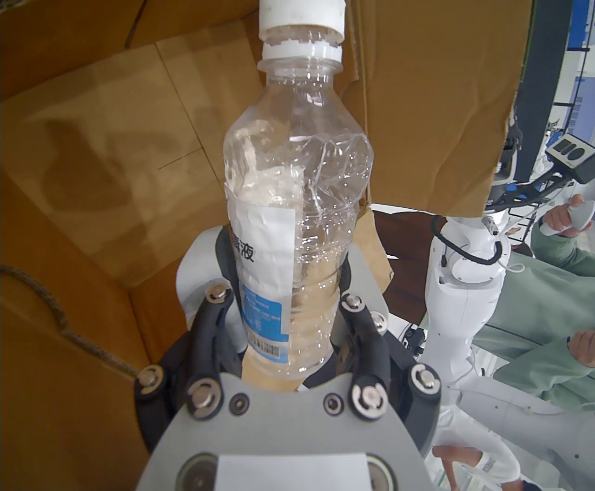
Is the spot at pixel (x=516, y=354) at a shallower depth than the bottle @ (x=294, y=224)?
[A] No
[B] Yes
Answer: [A]
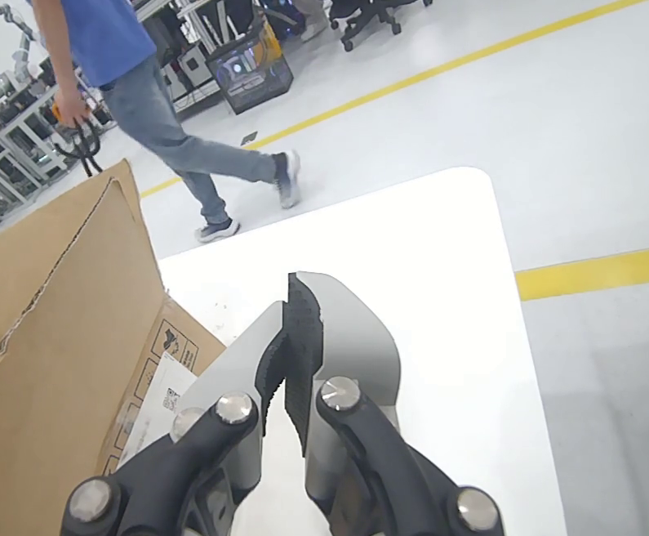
Is the white table @ (x=438, y=255) at a shallower depth than the spot at pixel (x=295, y=5)?
[A] No
[B] Yes
Answer: [B]
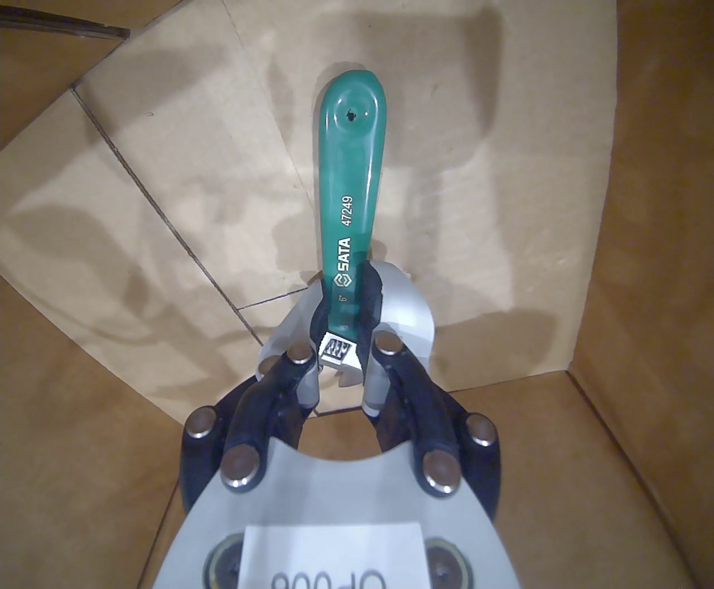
Is the spot at pixel (x=225, y=346) at a shallower depth than the box @ (x=140, y=184)?
[A] No
[B] Yes
Answer: [A]
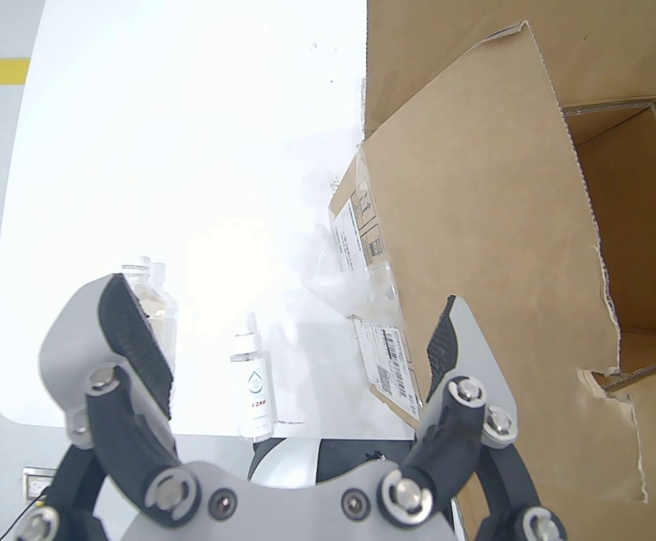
Is the spot at pixel (x=435, y=133) at a shallower depth than the table @ (x=146, y=131)?
[A] Yes
[B] No
Answer: [A]
